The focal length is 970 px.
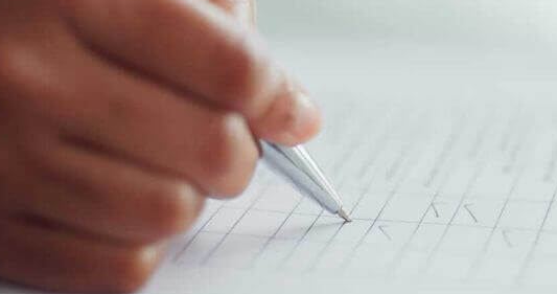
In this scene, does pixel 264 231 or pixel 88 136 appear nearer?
pixel 88 136

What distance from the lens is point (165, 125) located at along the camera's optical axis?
0.29 meters

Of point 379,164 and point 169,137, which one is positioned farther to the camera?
point 379,164

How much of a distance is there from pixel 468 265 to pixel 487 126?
14 cm

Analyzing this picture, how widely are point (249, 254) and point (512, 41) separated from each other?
1.11 feet

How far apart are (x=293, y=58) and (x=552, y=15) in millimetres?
198

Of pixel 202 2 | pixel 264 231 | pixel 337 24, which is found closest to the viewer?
pixel 202 2

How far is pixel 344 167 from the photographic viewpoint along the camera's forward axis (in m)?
0.40

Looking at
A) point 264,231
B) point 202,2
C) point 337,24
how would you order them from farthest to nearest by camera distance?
point 337,24 > point 264,231 > point 202,2

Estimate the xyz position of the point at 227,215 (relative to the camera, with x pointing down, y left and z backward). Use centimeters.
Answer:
(3, 2, -36)

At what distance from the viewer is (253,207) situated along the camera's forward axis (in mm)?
366

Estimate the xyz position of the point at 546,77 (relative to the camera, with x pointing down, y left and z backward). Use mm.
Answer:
(-36, -139, -498)

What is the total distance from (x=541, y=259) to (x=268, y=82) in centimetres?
10

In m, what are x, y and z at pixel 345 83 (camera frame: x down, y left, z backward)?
(-0.03, -0.04, -0.52)

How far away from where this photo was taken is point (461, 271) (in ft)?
1.00

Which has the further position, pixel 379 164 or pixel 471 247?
pixel 379 164

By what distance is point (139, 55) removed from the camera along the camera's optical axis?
0.93ft

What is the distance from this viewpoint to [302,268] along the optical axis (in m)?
0.31

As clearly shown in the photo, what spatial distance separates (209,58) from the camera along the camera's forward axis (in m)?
0.28

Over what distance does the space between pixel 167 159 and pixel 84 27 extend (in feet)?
0.15

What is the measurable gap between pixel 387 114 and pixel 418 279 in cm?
18

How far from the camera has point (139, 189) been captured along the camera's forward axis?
0.29 metres

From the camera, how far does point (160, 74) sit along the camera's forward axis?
287 millimetres
